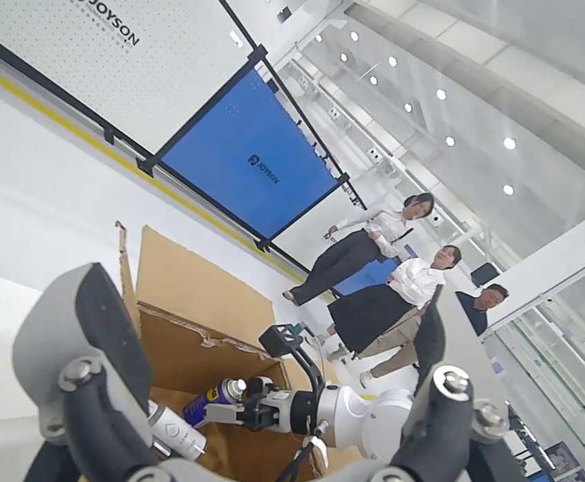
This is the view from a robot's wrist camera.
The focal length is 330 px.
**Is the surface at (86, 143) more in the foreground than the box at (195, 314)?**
no

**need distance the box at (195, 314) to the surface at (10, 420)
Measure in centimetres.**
~23.5 centimetres

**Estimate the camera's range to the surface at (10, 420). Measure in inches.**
12.2 inches, roughly.

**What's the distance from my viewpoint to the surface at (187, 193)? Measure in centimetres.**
I'd say 281.9 centimetres.

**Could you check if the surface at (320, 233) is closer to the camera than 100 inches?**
no

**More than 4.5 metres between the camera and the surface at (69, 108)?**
no

